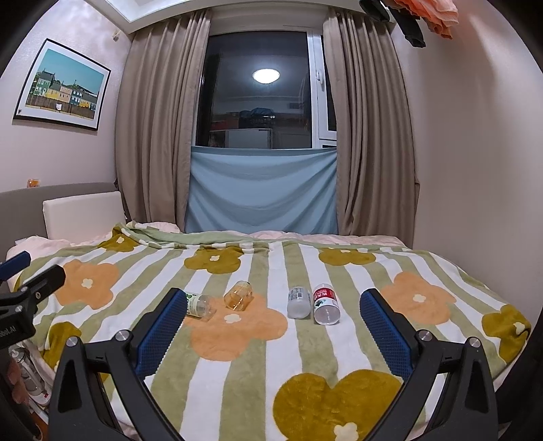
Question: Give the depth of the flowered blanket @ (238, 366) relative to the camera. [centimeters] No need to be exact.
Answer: About 31 centimeters.

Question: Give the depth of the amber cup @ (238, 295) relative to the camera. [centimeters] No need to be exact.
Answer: About 53 centimeters.

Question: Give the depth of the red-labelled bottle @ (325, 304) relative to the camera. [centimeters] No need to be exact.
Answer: About 44 centimeters.

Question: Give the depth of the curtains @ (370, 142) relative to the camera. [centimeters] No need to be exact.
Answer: About 124 centimeters.

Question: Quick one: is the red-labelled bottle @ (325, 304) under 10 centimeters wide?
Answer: Yes.

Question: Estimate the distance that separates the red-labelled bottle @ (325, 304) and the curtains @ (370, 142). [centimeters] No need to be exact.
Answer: About 125 centimeters.

